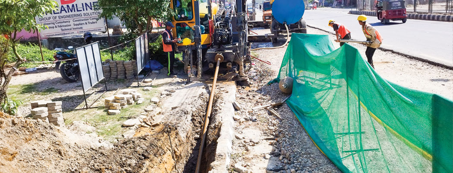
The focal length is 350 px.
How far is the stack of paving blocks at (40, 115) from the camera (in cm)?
620.7
